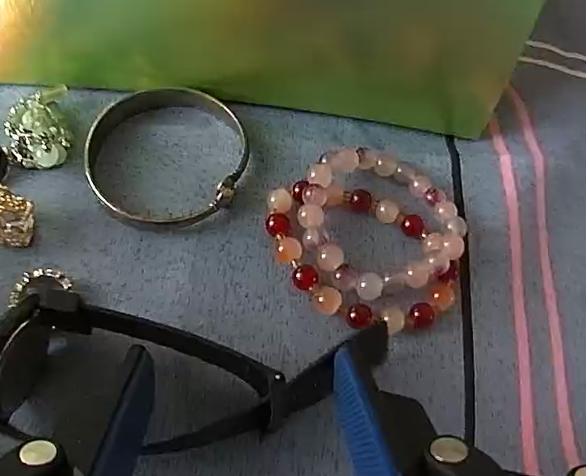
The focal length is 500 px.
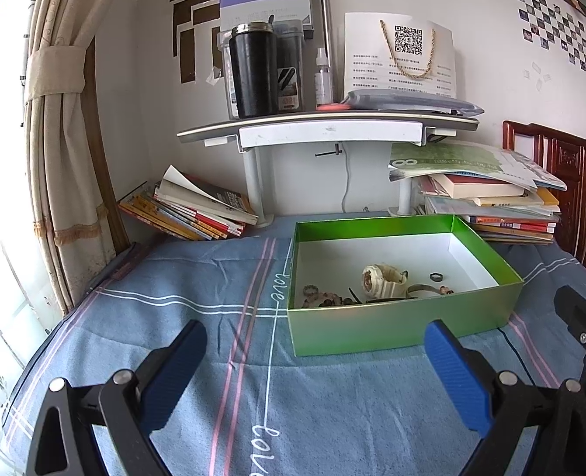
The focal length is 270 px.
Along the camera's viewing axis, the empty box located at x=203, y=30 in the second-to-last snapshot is 6 inches out.
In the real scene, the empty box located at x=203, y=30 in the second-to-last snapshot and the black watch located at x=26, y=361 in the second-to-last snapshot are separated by 5 inches, point to point.
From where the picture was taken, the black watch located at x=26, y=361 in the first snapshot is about 5 inches away.
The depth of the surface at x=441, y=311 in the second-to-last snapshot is 6 inches.
